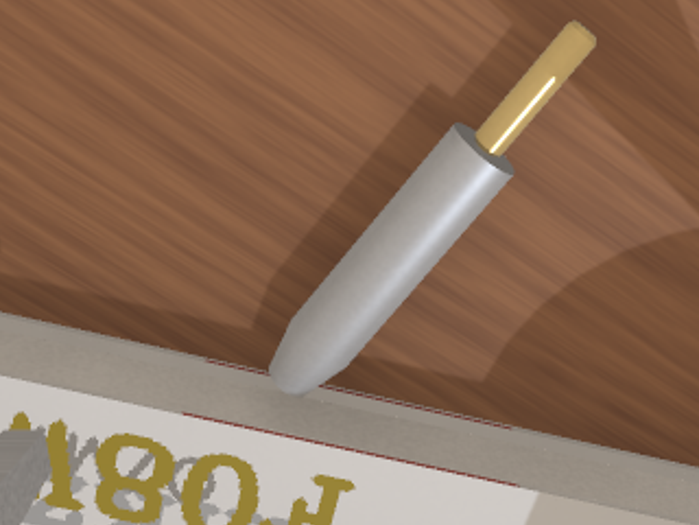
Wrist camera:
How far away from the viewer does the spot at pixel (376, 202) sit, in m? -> It's roughly 0.123 metres from the lens.
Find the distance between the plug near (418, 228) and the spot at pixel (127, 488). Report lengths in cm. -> About 4.9 centimetres, straight-line.
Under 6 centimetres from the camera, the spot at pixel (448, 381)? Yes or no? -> No.
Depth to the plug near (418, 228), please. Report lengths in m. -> The camera is 0.114 metres from the plug near (418, 228).
